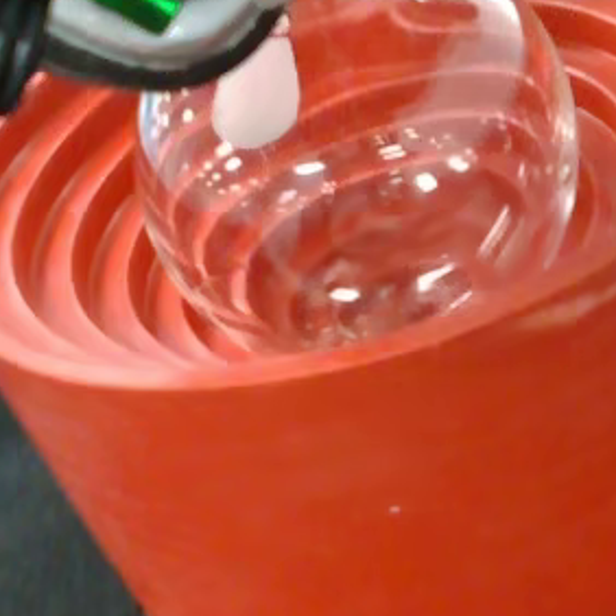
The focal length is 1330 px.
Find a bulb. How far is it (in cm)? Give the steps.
Pixel: (376, 173)
Edge pixels: (186, 298), (527, 8)
Span in the image = sqrt((527 - 186)**2 + (298 - 8)**2) = 448 px
Actual span ~ 4.7 cm
Distance from the camera = focal length * actual span / span in the image = 1330 * 4.7 / 448 = 14.0 cm
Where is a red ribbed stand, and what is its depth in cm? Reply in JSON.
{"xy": [455, 516], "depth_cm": 12.1}
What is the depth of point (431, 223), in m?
0.142
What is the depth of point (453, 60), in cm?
13.7
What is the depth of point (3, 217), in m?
0.155
